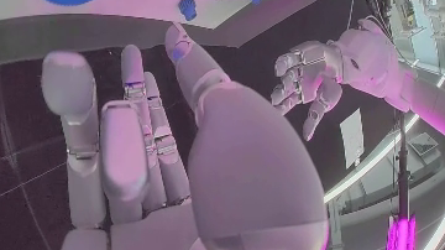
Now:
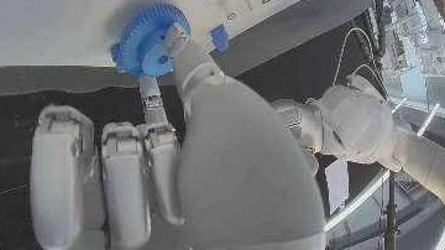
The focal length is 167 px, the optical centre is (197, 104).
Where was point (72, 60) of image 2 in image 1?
[149, 11]
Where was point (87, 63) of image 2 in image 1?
[157, 16]
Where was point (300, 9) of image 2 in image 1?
out of view
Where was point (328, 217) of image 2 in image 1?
[346, 171]
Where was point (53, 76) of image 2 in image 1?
[127, 28]
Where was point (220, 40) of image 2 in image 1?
out of view
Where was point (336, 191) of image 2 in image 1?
[352, 145]
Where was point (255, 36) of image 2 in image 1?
out of view
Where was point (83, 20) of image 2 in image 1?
out of view
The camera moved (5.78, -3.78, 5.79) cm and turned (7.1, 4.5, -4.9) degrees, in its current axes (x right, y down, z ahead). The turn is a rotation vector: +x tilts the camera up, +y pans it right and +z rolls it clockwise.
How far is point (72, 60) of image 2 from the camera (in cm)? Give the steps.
Same point in image 1: (149, 11)
Lens distortion: too large to triangulate
Depth ≈ 13.8 cm
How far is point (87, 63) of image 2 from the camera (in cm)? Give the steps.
Same point in image 1: (157, 16)
Lens distortion: too large to triangulate
Depth ≈ 15.8 cm
